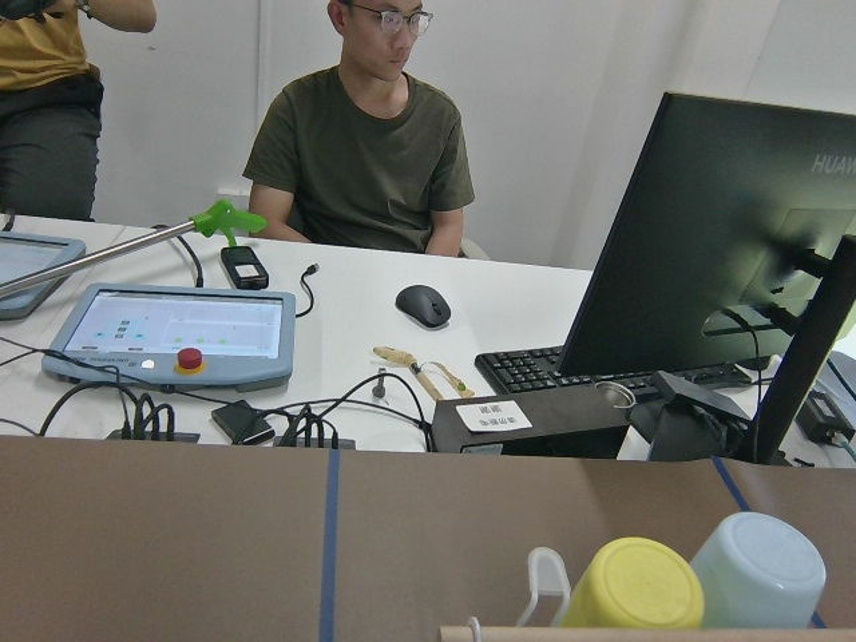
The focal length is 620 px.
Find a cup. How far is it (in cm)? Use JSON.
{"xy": [637, 585], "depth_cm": 31.2}
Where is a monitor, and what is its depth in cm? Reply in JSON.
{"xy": [741, 187], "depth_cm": 61.8}
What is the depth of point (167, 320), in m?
0.859
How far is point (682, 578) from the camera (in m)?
0.317
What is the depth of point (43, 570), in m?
0.435
